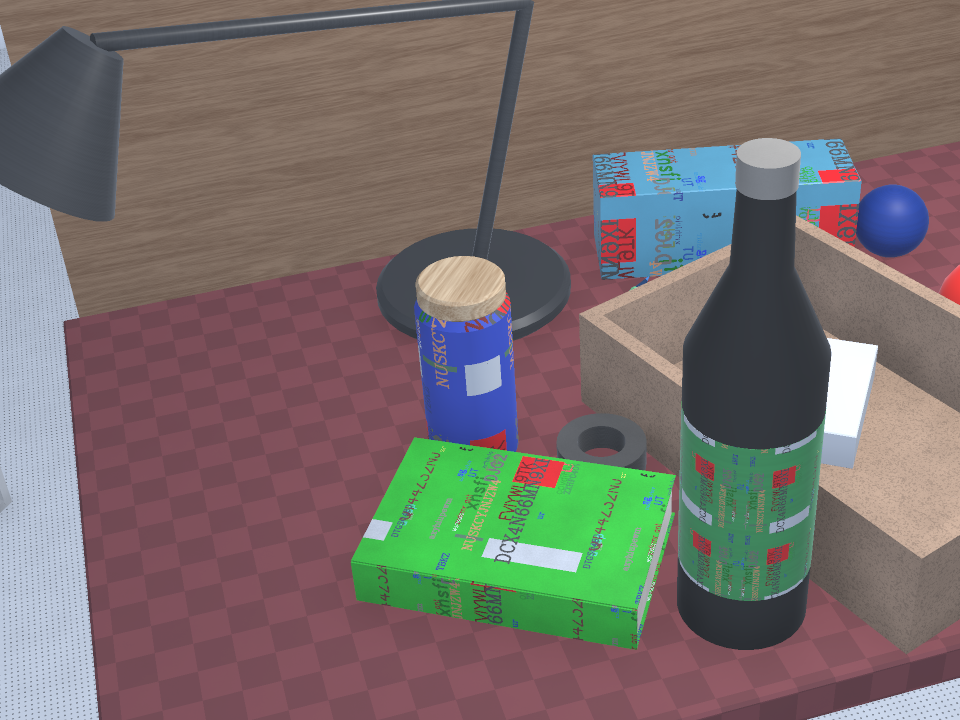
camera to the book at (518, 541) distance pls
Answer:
The depth is 88.3 centimetres.
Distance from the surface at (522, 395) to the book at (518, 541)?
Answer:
~18.8 centimetres
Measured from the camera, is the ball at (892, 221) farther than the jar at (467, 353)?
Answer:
Yes.
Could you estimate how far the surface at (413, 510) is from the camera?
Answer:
Around 91.1 centimetres.
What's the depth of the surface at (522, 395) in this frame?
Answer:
105.1 centimetres or so.
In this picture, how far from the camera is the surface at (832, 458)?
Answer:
Close to 96.2 centimetres.
